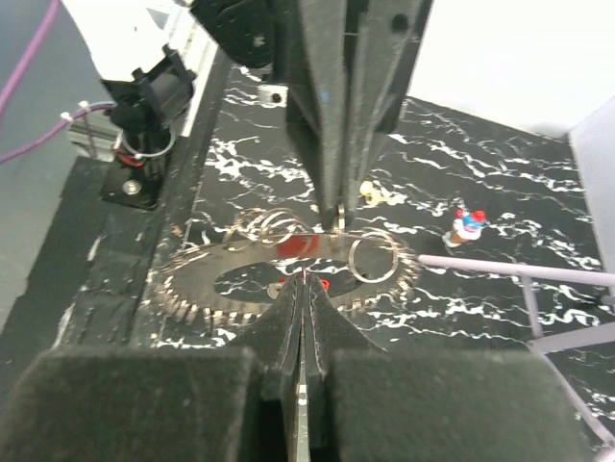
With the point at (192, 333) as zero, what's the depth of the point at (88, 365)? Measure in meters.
approximately -0.404 meters
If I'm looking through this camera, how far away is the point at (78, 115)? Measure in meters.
approximately 0.507 meters
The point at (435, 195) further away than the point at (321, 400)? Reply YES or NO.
YES
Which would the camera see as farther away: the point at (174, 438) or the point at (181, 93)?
the point at (181, 93)
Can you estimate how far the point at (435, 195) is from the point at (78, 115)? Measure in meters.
approximately 0.546 meters
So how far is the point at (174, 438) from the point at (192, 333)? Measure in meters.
approximately 0.437 meters
